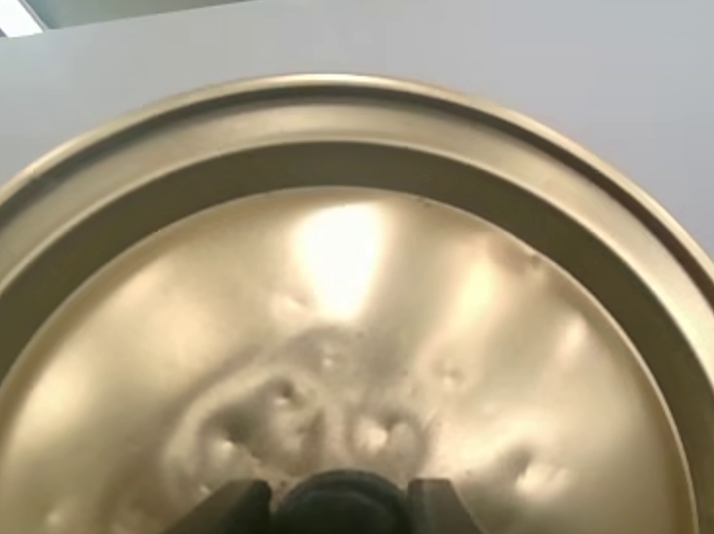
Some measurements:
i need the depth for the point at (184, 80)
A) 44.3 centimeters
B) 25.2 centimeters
A) 44.3 centimeters
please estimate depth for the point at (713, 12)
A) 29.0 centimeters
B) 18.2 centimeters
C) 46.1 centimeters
C) 46.1 centimeters
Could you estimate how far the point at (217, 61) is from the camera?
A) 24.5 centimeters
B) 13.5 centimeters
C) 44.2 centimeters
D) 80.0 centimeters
C) 44.2 centimeters
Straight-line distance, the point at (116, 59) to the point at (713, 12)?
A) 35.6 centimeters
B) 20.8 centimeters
A) 35.6 centimeters
